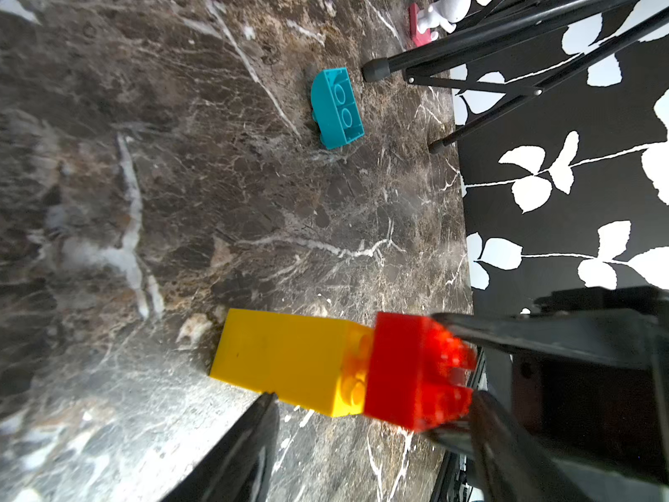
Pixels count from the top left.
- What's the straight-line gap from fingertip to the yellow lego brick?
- About 3.6 centimeters
